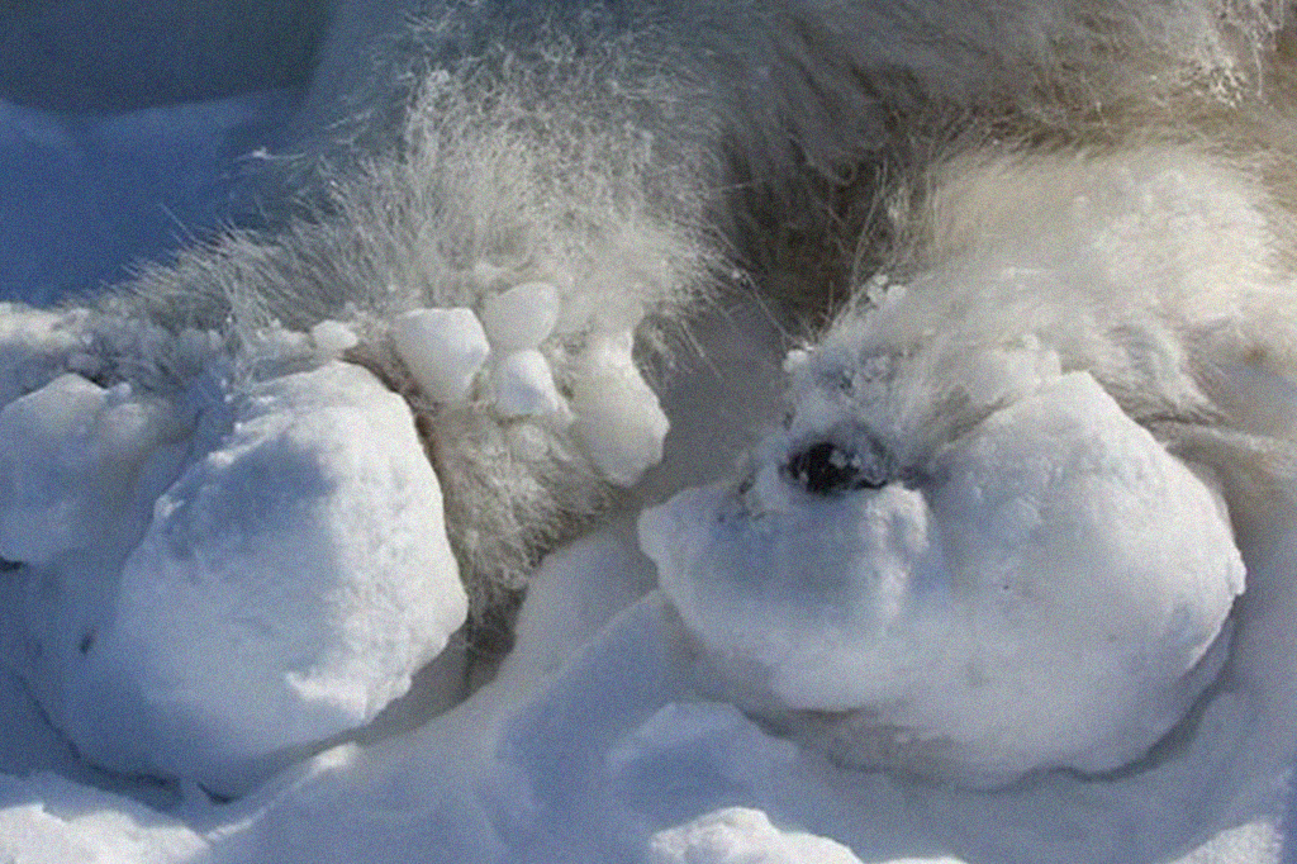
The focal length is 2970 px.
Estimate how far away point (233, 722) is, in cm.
45.8
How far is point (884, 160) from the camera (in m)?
0.534
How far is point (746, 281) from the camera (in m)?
0.529
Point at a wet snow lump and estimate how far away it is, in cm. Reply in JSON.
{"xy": [961, 590], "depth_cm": 45.6}
